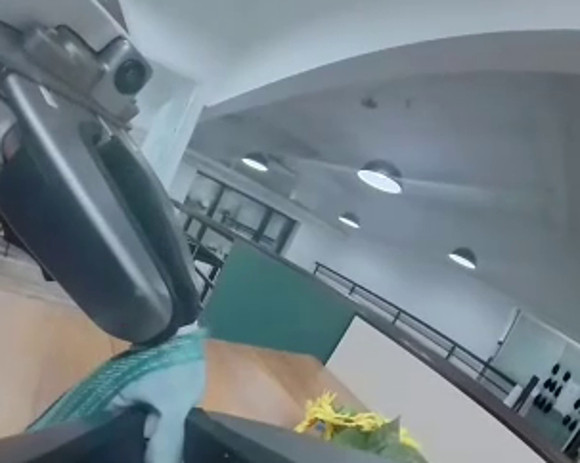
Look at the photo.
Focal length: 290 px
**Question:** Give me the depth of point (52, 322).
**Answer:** 15.6 inches, roughly.

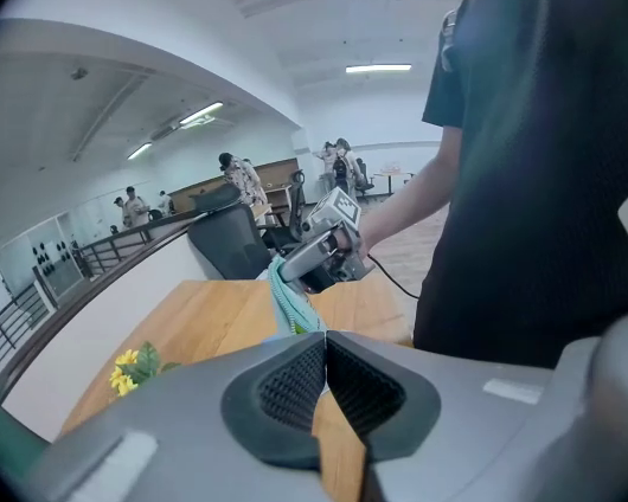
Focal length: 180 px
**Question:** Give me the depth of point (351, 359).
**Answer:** 3.3 inches, roughly.

